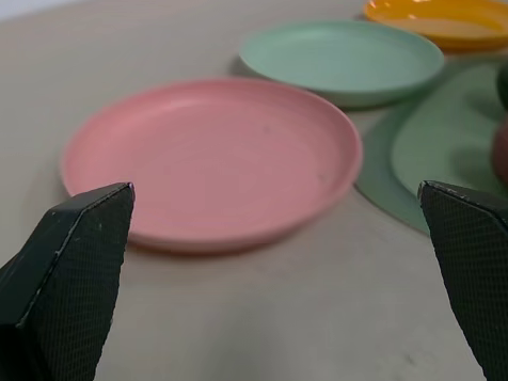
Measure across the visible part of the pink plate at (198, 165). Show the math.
True size ≈ 17.7 cm
Edge pixels: (62, 165), (360, 165)
Apparent size = 360 - 62 = 298 px
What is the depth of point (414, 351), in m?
0.17
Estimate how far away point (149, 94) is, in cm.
33.5
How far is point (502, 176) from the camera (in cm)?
23.5
